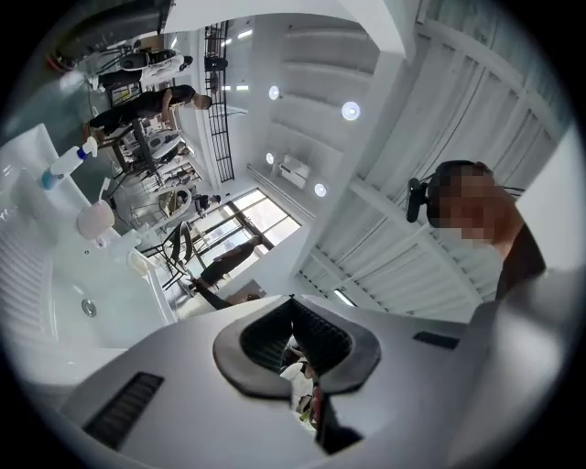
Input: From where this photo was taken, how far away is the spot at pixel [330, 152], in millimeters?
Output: ~4683 mm
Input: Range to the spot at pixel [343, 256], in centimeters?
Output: ~264.2 cm
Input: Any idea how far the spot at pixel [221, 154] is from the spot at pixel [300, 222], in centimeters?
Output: ~471.0 cm
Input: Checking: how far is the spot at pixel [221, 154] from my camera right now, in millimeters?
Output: ~5315 mm
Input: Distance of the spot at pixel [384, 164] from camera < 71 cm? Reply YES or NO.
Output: NO
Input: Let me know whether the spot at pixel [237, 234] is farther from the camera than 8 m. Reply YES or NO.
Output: NO
